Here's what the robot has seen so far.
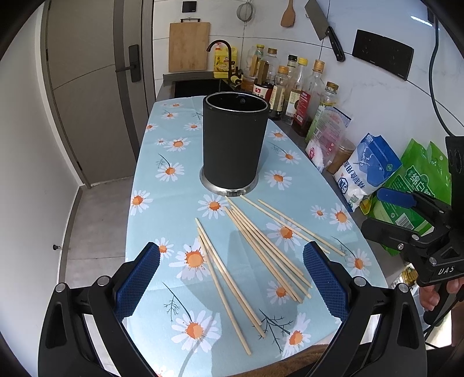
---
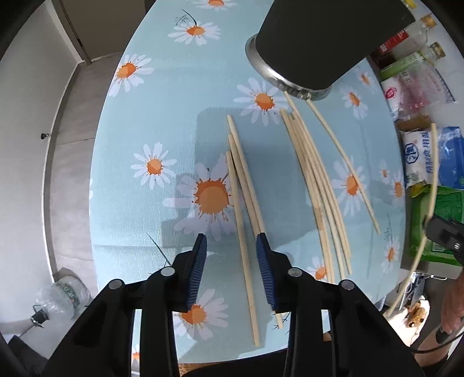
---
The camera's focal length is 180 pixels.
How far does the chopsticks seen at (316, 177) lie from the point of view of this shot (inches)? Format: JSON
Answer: {"answer_in": 6}
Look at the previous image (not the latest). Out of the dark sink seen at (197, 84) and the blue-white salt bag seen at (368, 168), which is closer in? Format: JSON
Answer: {"answer": "blue-white salt bag"}
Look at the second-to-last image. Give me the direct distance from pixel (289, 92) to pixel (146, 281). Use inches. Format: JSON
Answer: {"answer_in": 25}
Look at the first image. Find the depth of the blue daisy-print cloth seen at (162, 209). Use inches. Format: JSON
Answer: {"answer_in": 12}
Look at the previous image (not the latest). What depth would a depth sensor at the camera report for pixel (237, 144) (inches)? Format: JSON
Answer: {"answer_in": 10}
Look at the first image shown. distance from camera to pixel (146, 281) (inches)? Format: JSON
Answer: {"answer_in": 3}
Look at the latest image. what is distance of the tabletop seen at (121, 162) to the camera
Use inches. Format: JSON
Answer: {"answer_in": 5}
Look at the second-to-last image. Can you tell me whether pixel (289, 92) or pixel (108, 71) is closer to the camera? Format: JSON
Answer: {"answer": "pixel (289, 92)"}
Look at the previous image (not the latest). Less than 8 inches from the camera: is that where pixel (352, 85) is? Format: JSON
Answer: {"answer": false}
